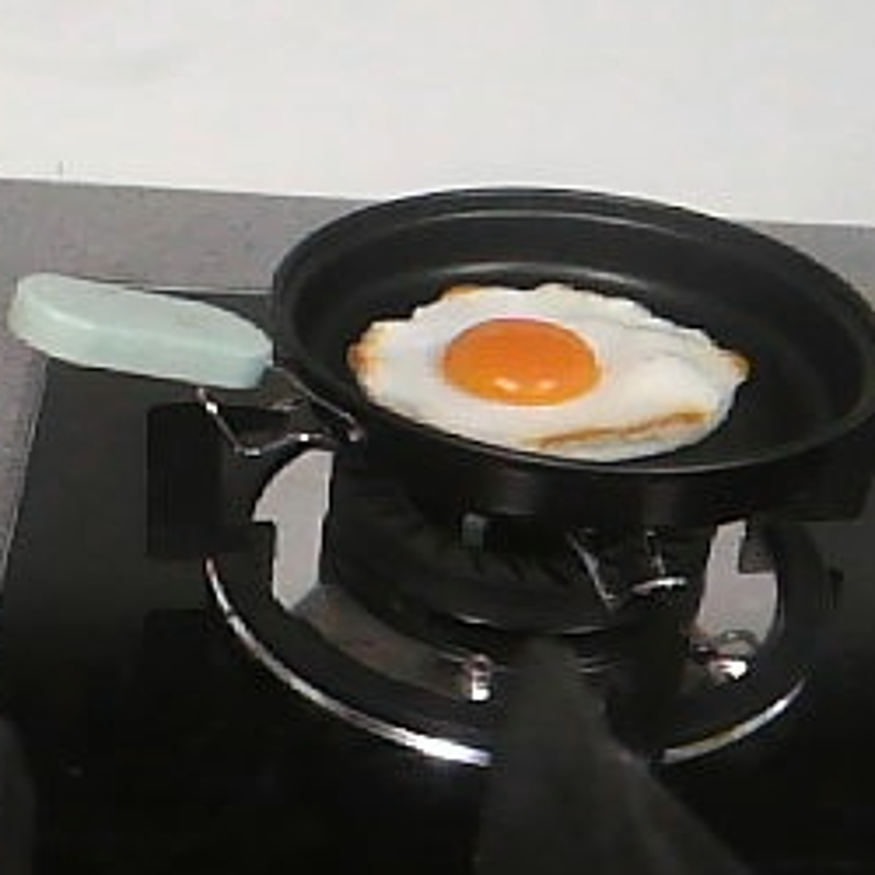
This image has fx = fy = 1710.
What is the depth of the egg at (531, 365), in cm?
46.1
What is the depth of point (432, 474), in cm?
40.9
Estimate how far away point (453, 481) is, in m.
0.406
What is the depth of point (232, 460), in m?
0.484
